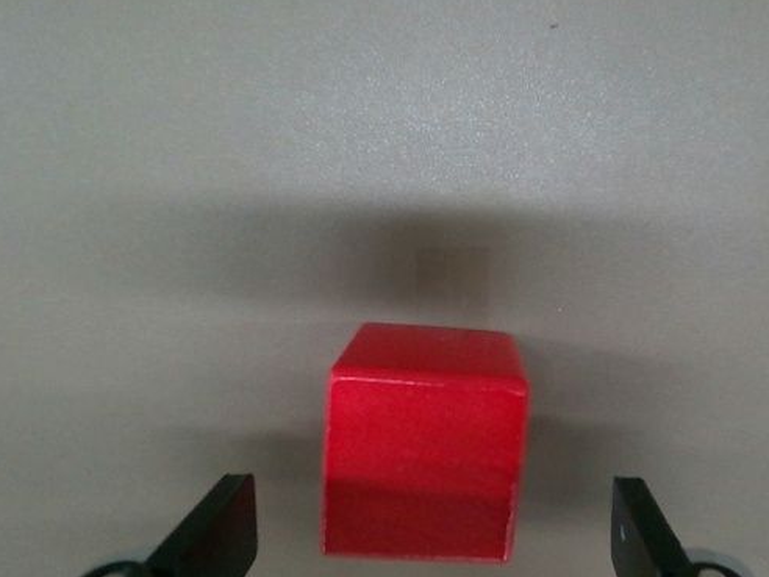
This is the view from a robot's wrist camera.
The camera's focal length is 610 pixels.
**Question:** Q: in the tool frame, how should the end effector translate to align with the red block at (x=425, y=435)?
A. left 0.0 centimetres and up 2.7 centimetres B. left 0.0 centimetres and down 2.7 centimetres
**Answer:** A

